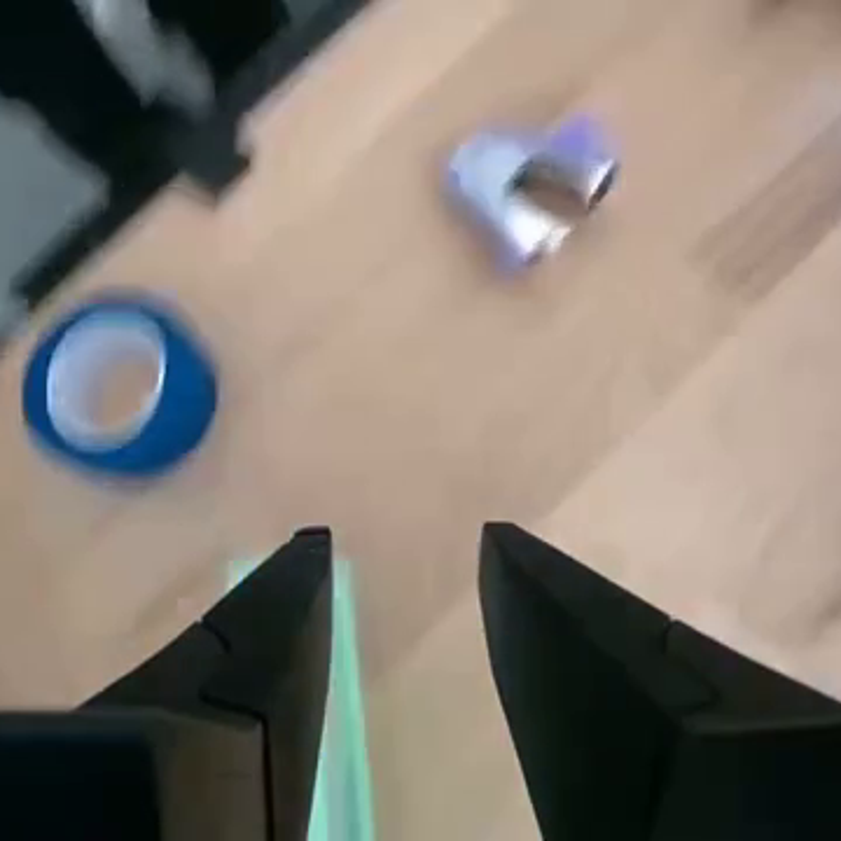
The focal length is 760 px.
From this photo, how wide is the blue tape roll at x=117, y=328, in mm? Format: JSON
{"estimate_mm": 62}
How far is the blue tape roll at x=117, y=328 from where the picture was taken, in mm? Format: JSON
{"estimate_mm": 252}
